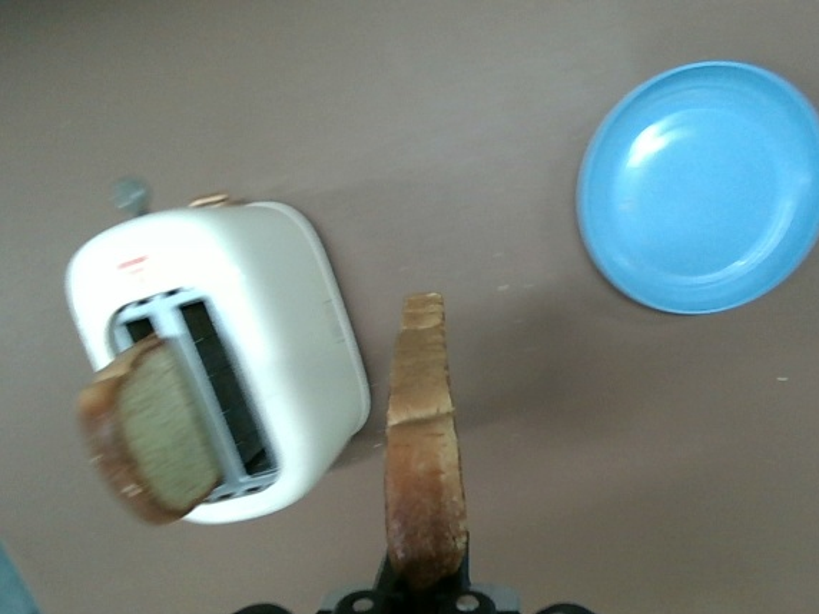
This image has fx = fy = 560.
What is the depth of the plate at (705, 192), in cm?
44.8
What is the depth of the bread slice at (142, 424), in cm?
34.2
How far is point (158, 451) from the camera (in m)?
0.34
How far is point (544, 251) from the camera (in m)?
0.49
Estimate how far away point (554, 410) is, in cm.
53.0
